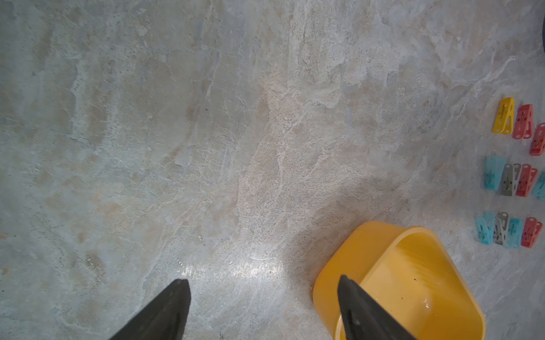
distance camera the surface at (398, 203)
a) 5in b) 11in
=> b)
What is the distance between the camera and the surface at (75, 127)?
a) 15in b) 10in c) 22in d) 6in
=> d)
What's the depth of the surface at (138, 305) in this frame?
a) 4in b) 7in
=> b)
Identify the one closer to the camera: the surface at (461, 200) or the surface at (276, 40).
a) the surface at (461, 200) b) the surface at (276, 40)
=> b)
What is the distance between the camera and the surface at (91, 208)?
a) 4in b) 7in
=> b)
dist the surface at (75, 127) to the surface at (398, 203)?
a) 24in b) 40in c) 15in
=> c)
please estimate depth for the surface at (214, 178)
a) 8in b) 4in c) 3in d) 5in
=> a)
